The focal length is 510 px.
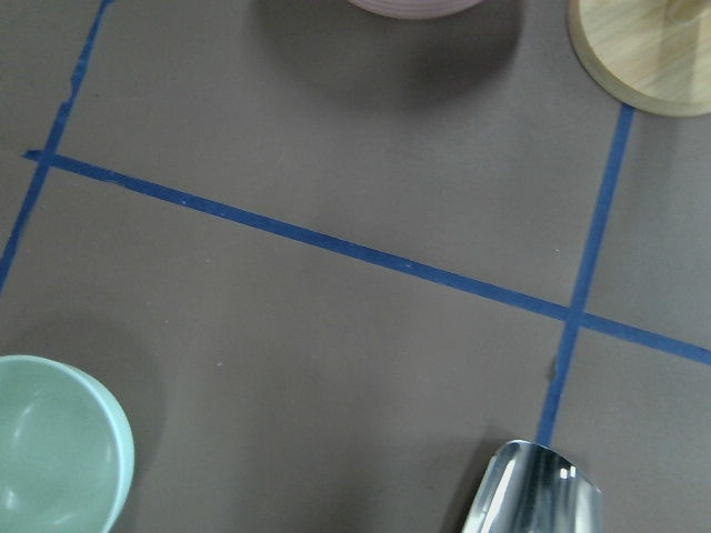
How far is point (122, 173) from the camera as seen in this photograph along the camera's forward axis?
0.382m

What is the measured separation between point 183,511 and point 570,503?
0.255 metres

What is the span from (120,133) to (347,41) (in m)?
0.184

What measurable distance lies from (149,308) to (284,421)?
0.126m

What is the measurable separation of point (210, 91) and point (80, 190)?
12.2 centimetres

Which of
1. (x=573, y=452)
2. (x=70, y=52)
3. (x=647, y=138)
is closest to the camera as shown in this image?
(x=573, y=452)

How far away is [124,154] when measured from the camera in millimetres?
384

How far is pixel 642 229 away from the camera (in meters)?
0.359

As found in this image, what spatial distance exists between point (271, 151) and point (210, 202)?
5.8 centimetres

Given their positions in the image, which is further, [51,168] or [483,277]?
[51,168]

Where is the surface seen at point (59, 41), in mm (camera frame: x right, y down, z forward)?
(-232, -174, 399)

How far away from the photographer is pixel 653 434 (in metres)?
0.341

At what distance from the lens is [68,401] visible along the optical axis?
358 mm

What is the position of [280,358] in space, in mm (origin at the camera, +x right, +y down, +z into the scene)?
(-53, 65, 359)

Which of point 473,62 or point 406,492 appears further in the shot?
point 473,62

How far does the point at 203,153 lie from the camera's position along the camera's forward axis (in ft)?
1.249

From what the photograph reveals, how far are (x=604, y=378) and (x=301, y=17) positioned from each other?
34.2cm

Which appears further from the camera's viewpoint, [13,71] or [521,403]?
[13,71]

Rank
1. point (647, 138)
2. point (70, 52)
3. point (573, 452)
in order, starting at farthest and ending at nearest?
point (70, 52), point (647, 138), point (573, 452)

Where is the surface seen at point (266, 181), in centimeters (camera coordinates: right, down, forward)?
(-6.6, -6.1, 37.6)

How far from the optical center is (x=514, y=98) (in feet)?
1.233

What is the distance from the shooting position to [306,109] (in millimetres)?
382

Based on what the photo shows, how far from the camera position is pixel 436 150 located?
0.373 m
